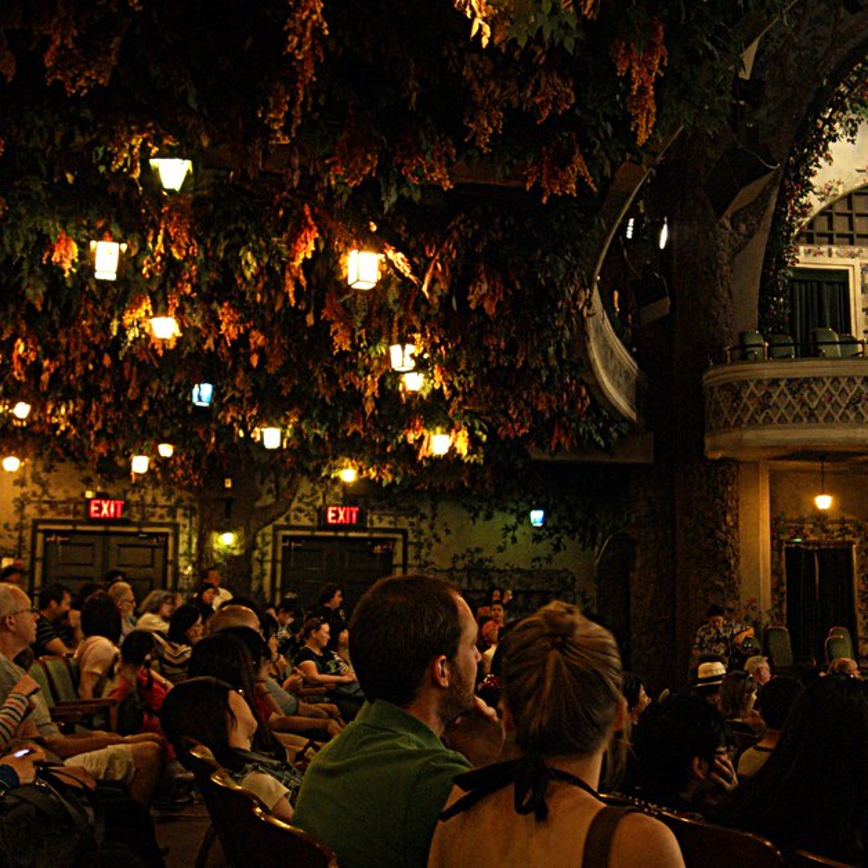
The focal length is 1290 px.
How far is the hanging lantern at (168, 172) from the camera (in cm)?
807.0
